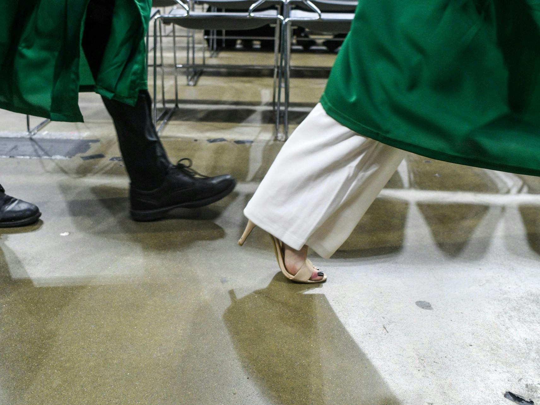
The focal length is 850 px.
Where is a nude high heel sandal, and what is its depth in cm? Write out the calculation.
Pixel: (279, 255)
Endpoints: (244, 230), (319, 283)
Apparent size = sqrt((319 - 244)**2 + (283 - 230)**2) = 92 px
Actual size ~ 21.5 cm
Depth = focal length * actual size / apparent size = 850 * 21.5 / 92 = 198.6 cm
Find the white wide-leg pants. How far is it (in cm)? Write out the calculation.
Pixel: (321, 184)
Endpoints: (269, 232), (371, 139)
Apparent size = sqrt((371 - 269)**2 + (232 - 139)**2) = 138 px
Actual size ~ 29.2 cm
Depth = focal length * actual size / apparent size = 850 * 29.2 / 138 = 179.9 cm
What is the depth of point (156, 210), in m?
2.313
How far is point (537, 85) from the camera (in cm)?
156.7
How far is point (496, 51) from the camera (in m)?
1.572
